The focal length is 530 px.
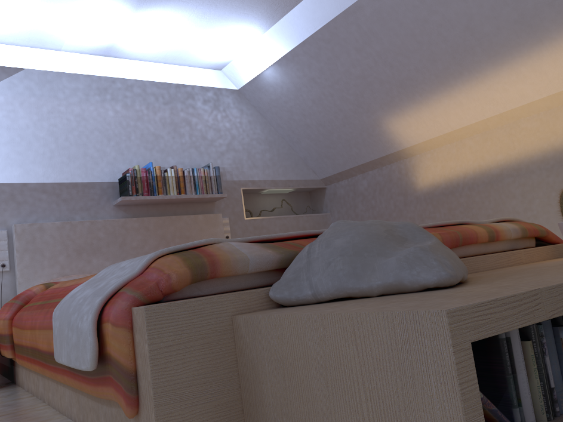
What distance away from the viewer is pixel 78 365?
1.36 meters

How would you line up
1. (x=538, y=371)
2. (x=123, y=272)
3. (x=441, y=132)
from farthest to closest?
(x=441, y=132) > (x=123, y=272) > (x=538, y=371)

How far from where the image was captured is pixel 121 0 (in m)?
3.60

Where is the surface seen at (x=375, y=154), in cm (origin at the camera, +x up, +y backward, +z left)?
(51, -475, -85)

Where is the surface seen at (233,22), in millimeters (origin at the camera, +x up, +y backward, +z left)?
(1474, -4123, 378)

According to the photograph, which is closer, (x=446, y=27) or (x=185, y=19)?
(x=446, y=27)

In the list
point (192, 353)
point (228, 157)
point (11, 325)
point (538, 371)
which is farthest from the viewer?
point (228, 157)

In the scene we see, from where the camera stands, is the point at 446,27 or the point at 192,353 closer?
the point at 192,353

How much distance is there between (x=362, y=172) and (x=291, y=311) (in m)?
4.00

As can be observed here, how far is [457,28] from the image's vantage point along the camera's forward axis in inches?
136

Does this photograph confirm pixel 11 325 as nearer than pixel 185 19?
Yes

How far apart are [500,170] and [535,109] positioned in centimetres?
49

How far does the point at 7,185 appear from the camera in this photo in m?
3.83

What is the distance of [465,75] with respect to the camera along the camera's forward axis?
3.68 metres

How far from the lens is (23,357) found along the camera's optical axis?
7.85ft

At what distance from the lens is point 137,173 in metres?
4.20

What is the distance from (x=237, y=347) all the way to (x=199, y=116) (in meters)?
3.80

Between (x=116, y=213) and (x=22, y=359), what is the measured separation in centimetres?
192

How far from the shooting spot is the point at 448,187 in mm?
4235

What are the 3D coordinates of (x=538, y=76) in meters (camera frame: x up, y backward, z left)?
(0.87, -3.40, -1.66)

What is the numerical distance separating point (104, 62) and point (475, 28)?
290 centimetres

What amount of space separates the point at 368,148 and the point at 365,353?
398cm

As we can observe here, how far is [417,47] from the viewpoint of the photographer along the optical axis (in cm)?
372
